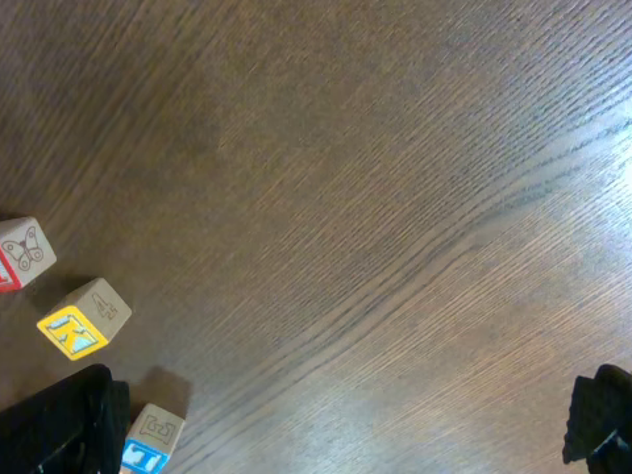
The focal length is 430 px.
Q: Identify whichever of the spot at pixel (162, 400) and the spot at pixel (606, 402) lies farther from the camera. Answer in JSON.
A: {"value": "spot at pixel (162, 400)"}
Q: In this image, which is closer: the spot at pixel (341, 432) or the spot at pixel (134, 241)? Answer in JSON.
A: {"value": "spot at pixel (134, 241)"}
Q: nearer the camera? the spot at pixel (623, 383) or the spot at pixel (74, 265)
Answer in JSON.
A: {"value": "spot at pixel (623, 383)"}
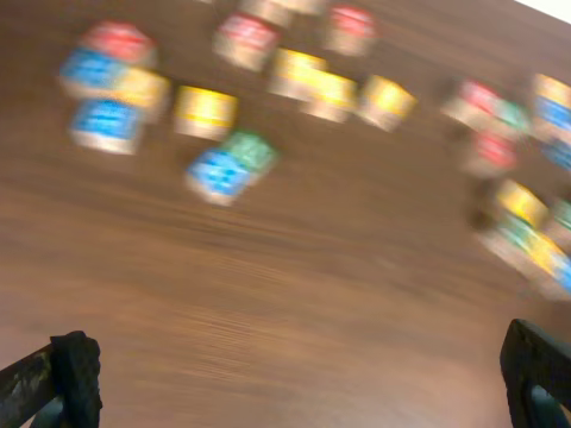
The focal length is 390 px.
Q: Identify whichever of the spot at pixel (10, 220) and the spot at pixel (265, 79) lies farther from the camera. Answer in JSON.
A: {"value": "spot at pixel (265, 79)"}
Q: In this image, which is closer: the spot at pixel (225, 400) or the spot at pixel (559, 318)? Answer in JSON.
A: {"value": "spot at pixel (225, 400)"}
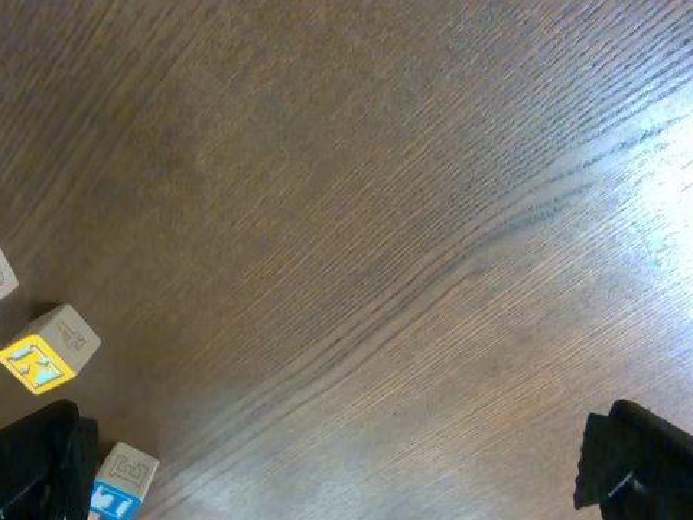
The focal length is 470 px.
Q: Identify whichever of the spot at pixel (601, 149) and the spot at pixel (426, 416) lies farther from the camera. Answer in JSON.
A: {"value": "spot at pixel (426, 416)"}
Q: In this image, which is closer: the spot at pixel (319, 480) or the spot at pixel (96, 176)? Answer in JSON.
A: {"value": "spot at pixel (96, 176)"}
